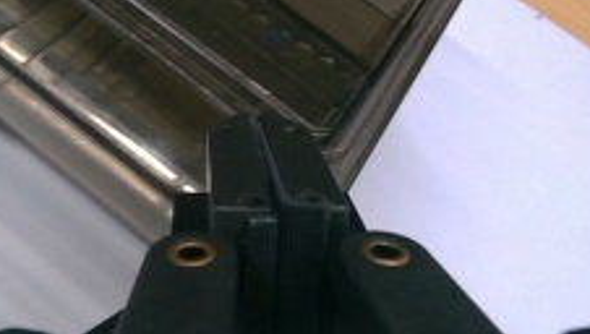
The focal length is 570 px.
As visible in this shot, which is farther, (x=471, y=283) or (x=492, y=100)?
(x=492, y=100)

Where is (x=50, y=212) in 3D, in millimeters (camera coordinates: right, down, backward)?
(-88, 17, -197)

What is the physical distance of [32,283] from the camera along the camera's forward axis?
0.186m

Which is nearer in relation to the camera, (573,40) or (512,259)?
(512,259)

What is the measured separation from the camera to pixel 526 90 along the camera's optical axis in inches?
12.28

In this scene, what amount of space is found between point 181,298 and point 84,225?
6.00 inches

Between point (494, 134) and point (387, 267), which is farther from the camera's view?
point (494, 134)

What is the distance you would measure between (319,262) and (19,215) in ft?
0.497

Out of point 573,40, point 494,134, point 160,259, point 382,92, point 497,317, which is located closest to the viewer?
point 160,259

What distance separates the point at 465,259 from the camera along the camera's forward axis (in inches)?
10.05

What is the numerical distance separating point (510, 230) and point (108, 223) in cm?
17.5

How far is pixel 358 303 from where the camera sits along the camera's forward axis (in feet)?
0.222

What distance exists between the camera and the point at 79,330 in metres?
0.186

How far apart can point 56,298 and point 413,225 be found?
14.7 cm

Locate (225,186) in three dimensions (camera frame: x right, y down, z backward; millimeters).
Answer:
(-10, 3, -83)

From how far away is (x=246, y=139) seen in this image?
3.82 inches

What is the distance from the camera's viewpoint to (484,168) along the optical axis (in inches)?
11.02

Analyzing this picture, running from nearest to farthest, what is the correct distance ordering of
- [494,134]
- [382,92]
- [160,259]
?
[160,259] → [382,92] → [494,134]

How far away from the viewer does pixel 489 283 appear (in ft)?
0.836

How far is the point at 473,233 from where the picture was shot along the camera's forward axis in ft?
0.862

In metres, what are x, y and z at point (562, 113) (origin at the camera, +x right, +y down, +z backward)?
(0.135, -0.028, -0.314)

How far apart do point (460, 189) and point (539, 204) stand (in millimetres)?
40

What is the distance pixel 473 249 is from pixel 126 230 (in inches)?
5.80
